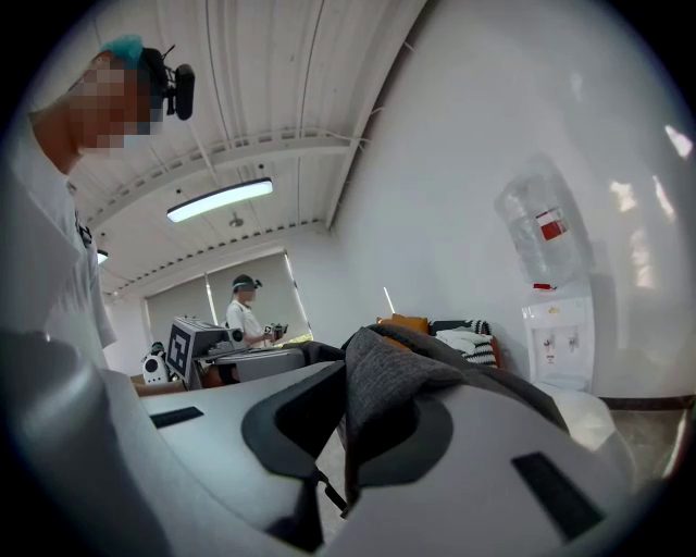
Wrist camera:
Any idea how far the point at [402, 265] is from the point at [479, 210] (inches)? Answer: Approximately 36.5in.
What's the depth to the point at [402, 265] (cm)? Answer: Close to 165.0cm.
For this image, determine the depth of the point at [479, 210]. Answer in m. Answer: Roughly 0.791m.
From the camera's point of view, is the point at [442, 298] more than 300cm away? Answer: No.
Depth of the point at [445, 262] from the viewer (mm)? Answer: Around 1158mm.
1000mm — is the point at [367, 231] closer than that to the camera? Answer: No.
